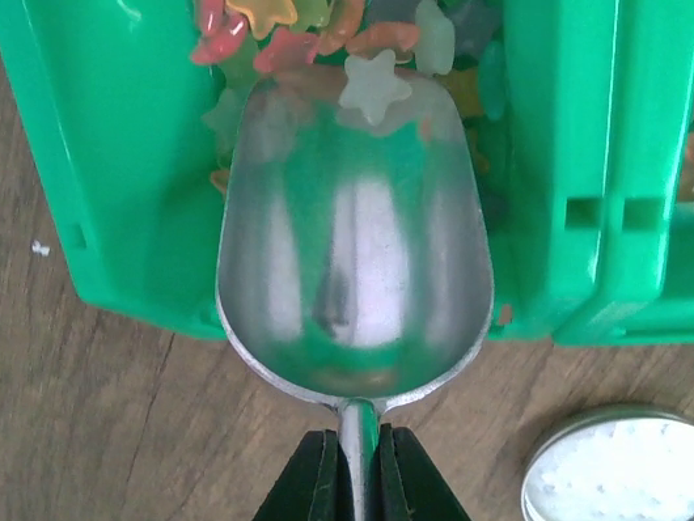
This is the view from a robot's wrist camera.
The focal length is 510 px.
Prompt: How far does the metal scoop seen at (352, 254) lie from the point of view of this shot in centimetres?
Response: Roughly 11.3cm from the viewpoint.

Prompt: If I drew a straight line from the green bin seen at (104, 149) to the round metal lid seen at (634, 490), how long would it be in centimetres?
Response: Just about 23.5cm.

Prompt: depth of the spot at pixel (485, 159)
Use centimetres.
Response: The spot at pixel (485, 159) sits about 16.7cm away.

Prompt: Is the green bin seen at (104, 149) set back farther from the camera than the spot at pixel (1, 212)? (yes/no)
Response: No.

Prompt: How far back from the lens is the spot at pixel (153, 443) in centimetres?
Response: 25.4cm, roughly.

